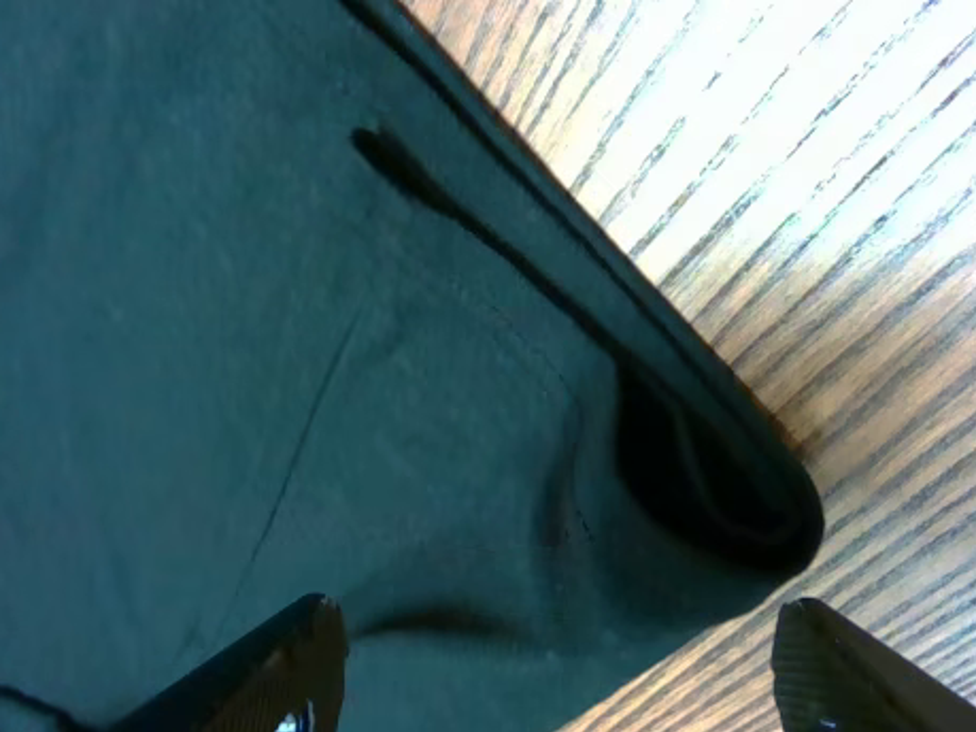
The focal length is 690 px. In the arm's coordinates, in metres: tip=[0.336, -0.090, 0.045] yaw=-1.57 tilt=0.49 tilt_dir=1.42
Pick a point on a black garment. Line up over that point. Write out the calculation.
Black garment: at (292, 364)
Going straight down, the gripper lands at: (682, 471)
Error right in the picture ≈ -0.114 m
Error up in the picture ≈ 0.002 m
Picture right, in the arm's axes = (cos(yaw), sin(yaw)) = (cos(-1.57), sin(-1.57)) = (0.001, -1.000)
Picture up, in the arm's axes = (-sin(yaw), cos(yaw)) = (1.000, 0.001)
Move = error right * picture right + error up * picture up = -0.114 * (0.001, -1.000) + 0.002 * (1.000, 0.001) = (0.002, 0.114) m
Target = tip + move = (0.336, -0.090) + (0.002, 0.114) = (0.338, 0.024) m
Distance to move = sqrt(0.002^2 + 0.114^2) = 0.114 m
Lined up before moving (within 0.02 m)? 0.114 >= 0.02, so no
